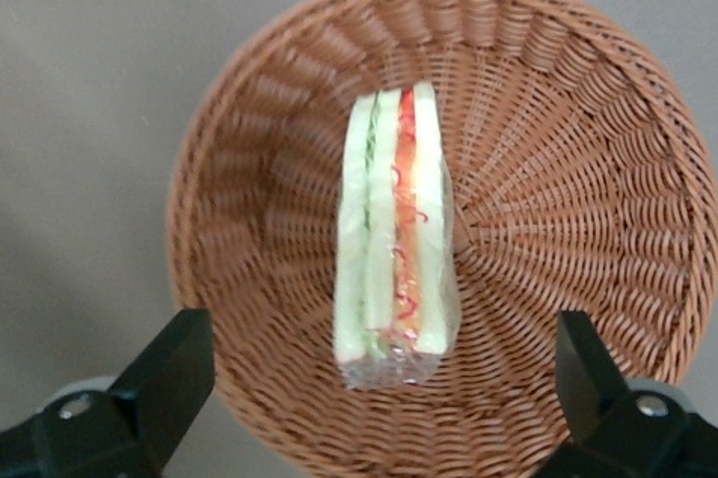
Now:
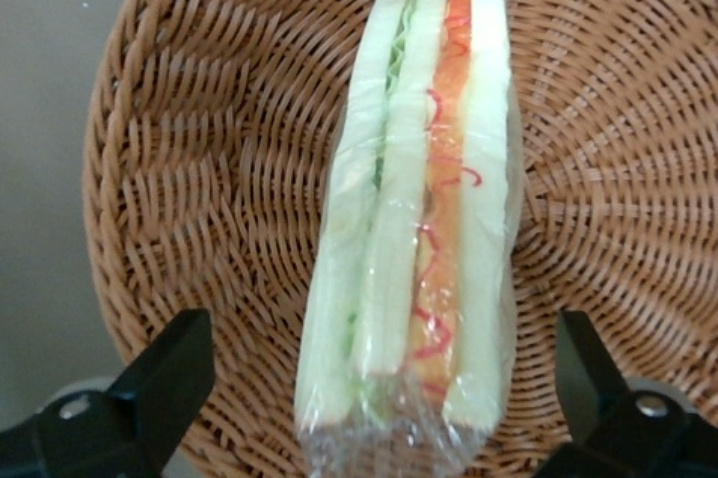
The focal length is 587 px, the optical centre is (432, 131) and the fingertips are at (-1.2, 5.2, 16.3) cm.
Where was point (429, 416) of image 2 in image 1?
[408, 349]
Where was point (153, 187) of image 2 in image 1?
[211, 243]
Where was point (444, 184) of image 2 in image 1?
[406, 222]
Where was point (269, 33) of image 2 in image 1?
[281, 132]
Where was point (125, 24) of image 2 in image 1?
[192, 139]
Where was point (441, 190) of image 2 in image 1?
[404, 226]
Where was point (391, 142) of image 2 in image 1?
[372, 200]
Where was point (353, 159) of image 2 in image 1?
[351, 213]
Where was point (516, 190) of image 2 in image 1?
[449, 222]
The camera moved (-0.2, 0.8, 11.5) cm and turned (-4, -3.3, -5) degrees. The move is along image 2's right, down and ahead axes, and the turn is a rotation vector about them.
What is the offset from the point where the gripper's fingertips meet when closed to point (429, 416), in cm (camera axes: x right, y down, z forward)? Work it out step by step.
Match in image 1: (408, 349)
Lens distortion: small
With the camera's turn undone = (408, 349) rotated by (4, 3.3, 5) degrees = (425, 302)
Parallax in y = 302 − 416 = -114 px
Pixels from centre = 302 − 131 = 171 px
Depth = (focal length × move down − pixels from centre × move ahead) ÷ parallax = (587 × 0.8 − 171 × 11.5) ÷ (-114) = (469.6 − 1966.5) ÷ (-114) = -1496.9 ÷ (-114) = 13.1 cm
Right of the camera = (x − centre x) × depth ÷ focal length = (429 − 432) × 13.1 ÷ 587 = -0.1 cm
Down from the camera = (y − centre y) × depth ÷ focal length = (416 − 131) × 13.1 ÷ 587 = 6.4 cm
From the fingertips = (right, down, depth) − fingertips = (-0.1, 6.4, 13.1) − (-1.2, 5.2, 16.3) = (1.1, 1.2, -3.2) cm
Between the fingers? maybe
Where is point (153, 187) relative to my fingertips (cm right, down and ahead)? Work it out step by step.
Match in image 1: (211, 243)
Lens distortion: small
With the camera's turn undone = (211, 243) rotated by (4, 3.3, 5) degrees = (244, 182)
Parallax in x = 244 − 153 = 91 px
Pixels from centre = 244 − 432 = -188 px
Depth = (focal length × move right − pixels from centre × move ahead) ÷ parallax = (587 × (-0.2) − (-188) × 11.5) ÷ 91 = (-117.4 − (-2162)) ÷ 91 = 2044.6 ÷ 91 = 22.5 cm
Right of the camera = (x − centre x) × depth ÷ focal length = (153 − 432) × 22.5 ÷ 587 = -10.7 cm
Down from the camera = (y − centre y) × depth ÷ focal length = (187 − 131) × 22.5 ÷ 587 = 2.1 cm
From the fingertips = (right, down, depth) − fingertips = (-10.7, 2.1, 22.5) − (-1.2, 5.2, 16.3) = (-9.5, -3.1, 6.2) cm
Between the fingers? no
